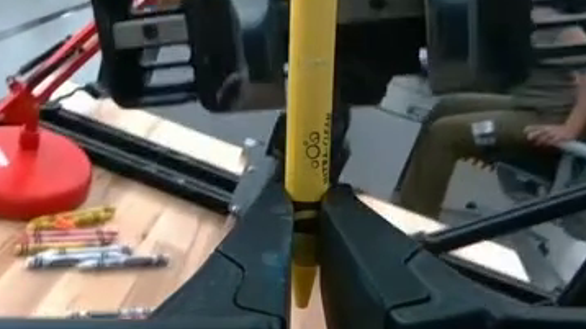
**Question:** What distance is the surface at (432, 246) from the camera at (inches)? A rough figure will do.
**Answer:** The camera is 25 inches from the surface at (432, 246).

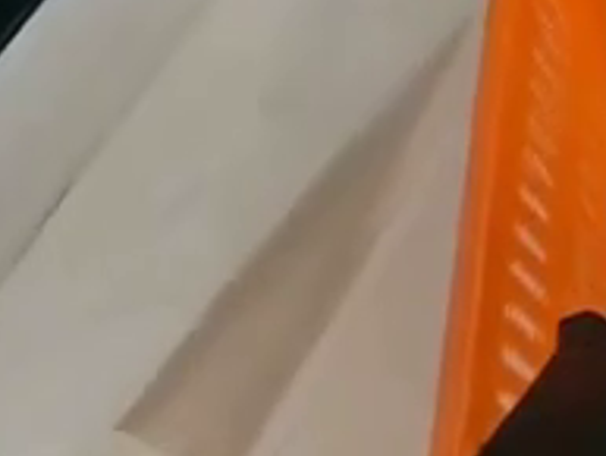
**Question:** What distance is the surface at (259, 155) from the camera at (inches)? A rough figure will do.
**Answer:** The camera is 10 inches from the surface at (259, 155).

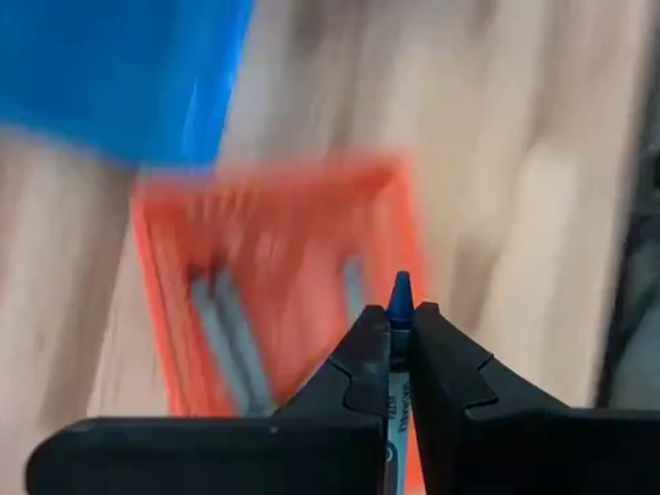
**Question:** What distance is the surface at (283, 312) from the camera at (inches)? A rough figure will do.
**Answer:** The camera is 9 inches from the surface at (283, 312).

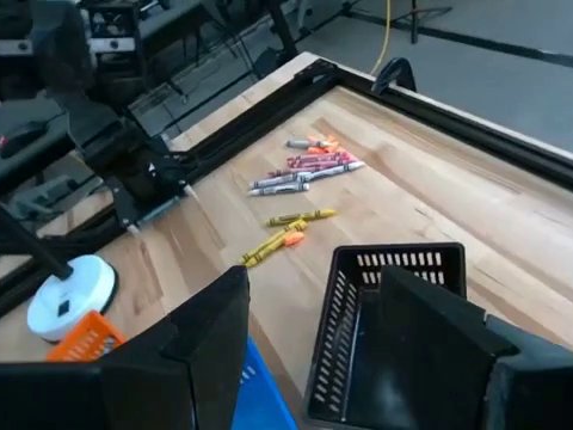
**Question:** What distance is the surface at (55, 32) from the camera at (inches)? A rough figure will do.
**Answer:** The camera is 10 inches from the surface at (55, 32).

